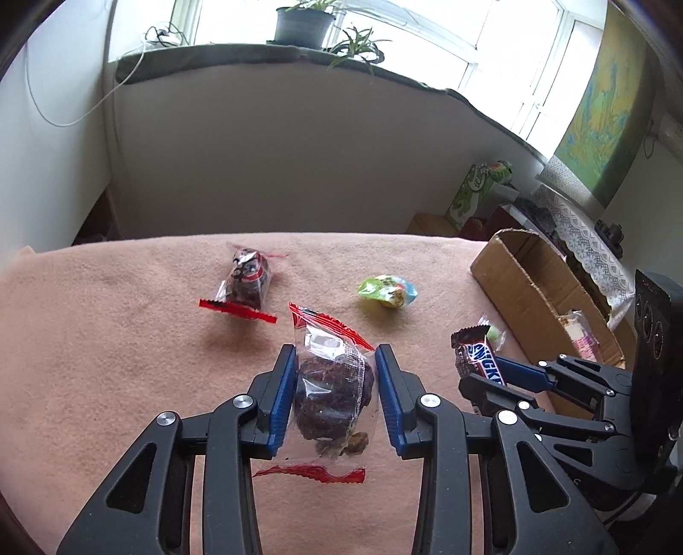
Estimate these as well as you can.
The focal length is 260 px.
### What's the depth of point (442, 118) in this frame?
[A] 0.43 meters
[B] 0.86 meters
[C] 0.61 meters
[C]

### What's the depth of point (385, 142) in this frame?
[A] 0.99 meters
[B] 1.53 meters
[C] 0.64 meters
[C]

### What's the depth of point (352, 359) in this frame?
[A] 0.05 meters
[B] 0.10 meters
[C] 0.02 meters
[D] 0.22 meters
[B]

### What's the depth of point (233, 184) in this frame?
[A] 1.58 meters
[B] 0.38 meters
[C] 0.61 meters
[D] 0.98 meters
[C]

### What's the depth of point (118, 238) in this frame?
[A] 0.56 meters
[B] 0.30 meters
[A]

